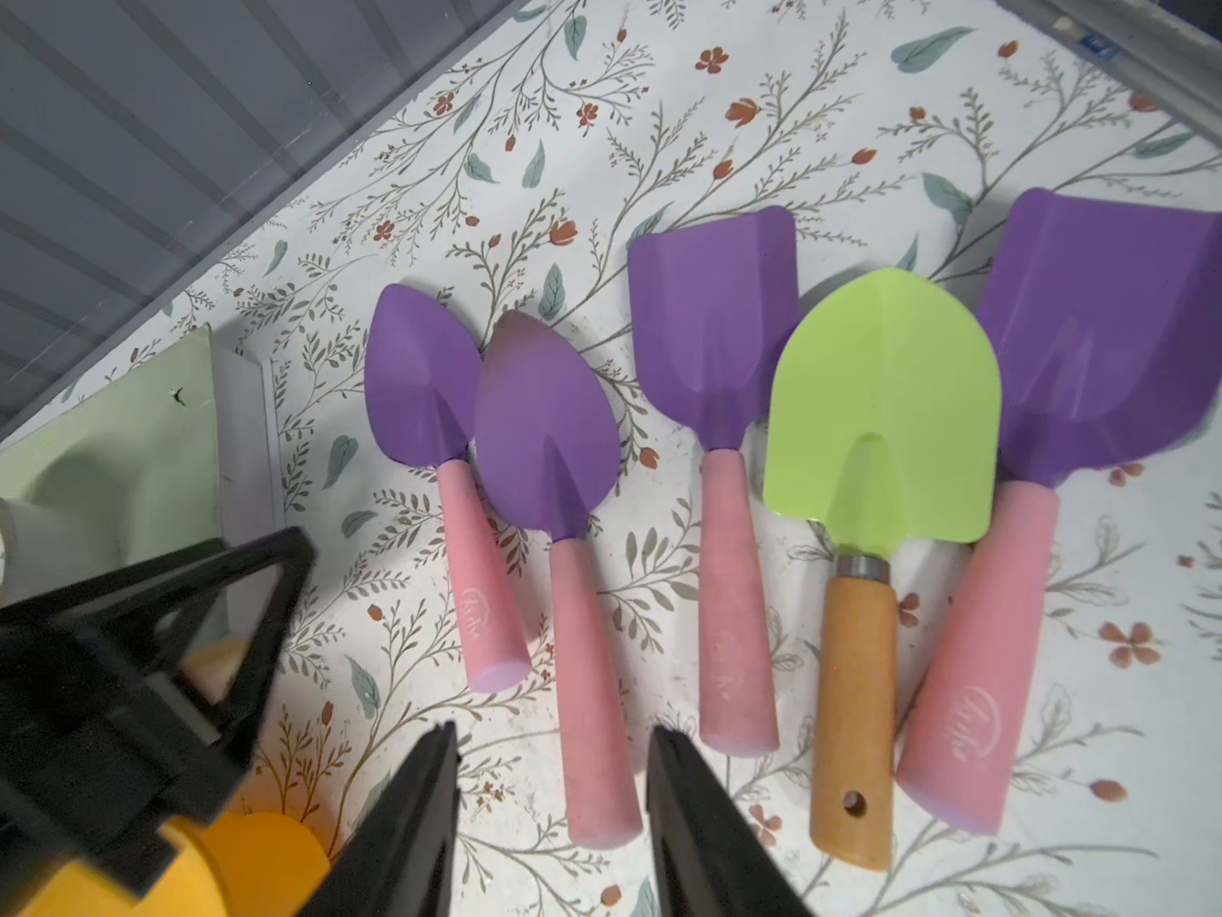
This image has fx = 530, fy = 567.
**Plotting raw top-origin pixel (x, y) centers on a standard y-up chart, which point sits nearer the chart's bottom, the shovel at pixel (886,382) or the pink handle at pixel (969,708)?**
The shovel

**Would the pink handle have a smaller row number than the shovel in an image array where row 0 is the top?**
No

